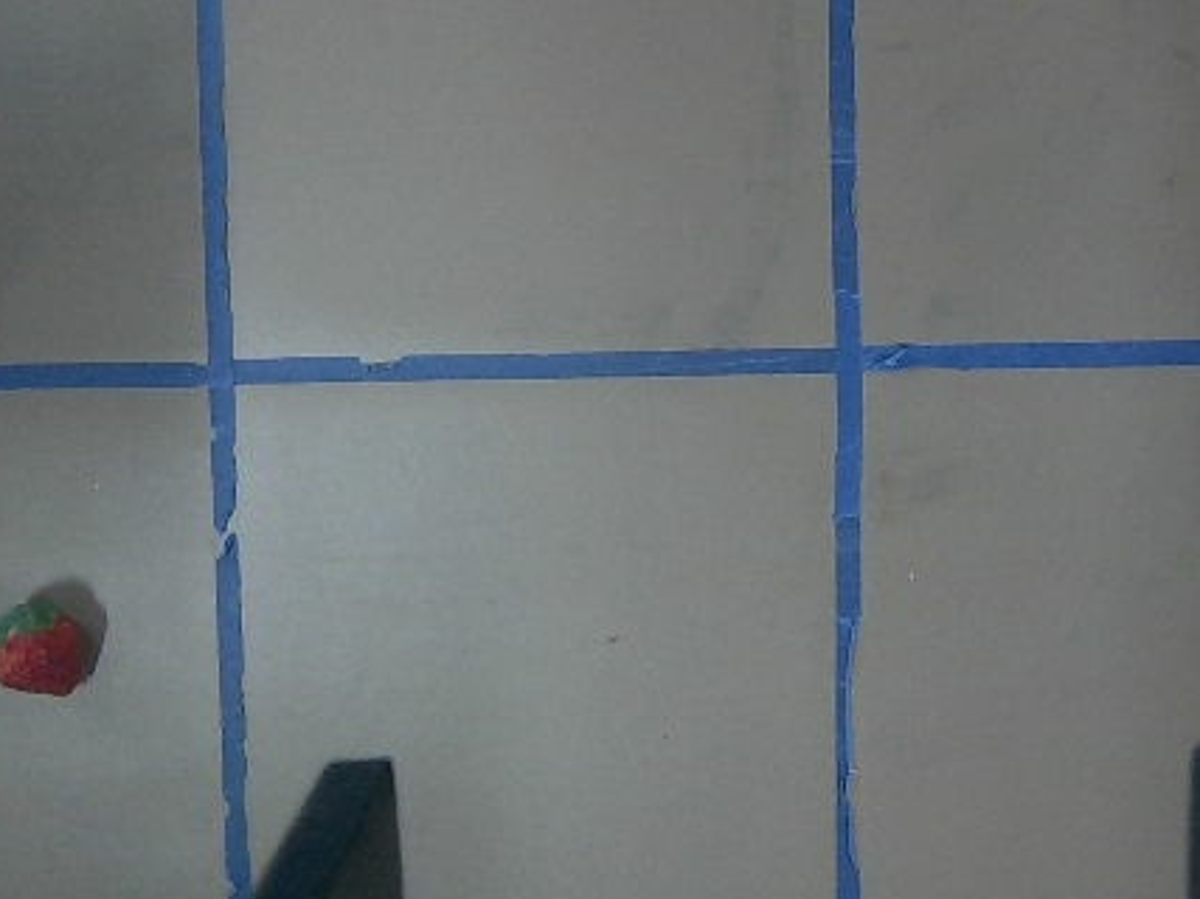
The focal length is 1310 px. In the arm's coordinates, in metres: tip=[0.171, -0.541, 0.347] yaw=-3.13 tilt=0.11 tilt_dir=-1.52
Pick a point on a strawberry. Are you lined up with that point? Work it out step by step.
Strawberry: pixel (37, 641)
Going straight down, the gripper lands at: (733, 470)
Offset right in the image ≈ -0.262 m
Offset up in the image ≈ -0.055 m
Image right, in the arm's axes = (cos(yaw), sin(yaw)) = (cos(-3.13), sin(-3.13)) = (-1.000, -0.012)
Image up, in the arm's axes = (-sin(yaw), cos(yaw)) = (0.012, -1.000)
Move = offset right × image right + offset up × image up = -0.262 × (-1.000, -0.012) + (-0.055) × (0.012, -1.000) = (0.261, 0.058) m
Target = tip + move = (0.171, -0.541) + (0.261, 0.058) = (0.432, -0.483) m
Distance to move = √(0.261² + 0.058²) = 0.267 m
Lined up (within 0.02 m)? 0.267 ≥ 0.02, so no
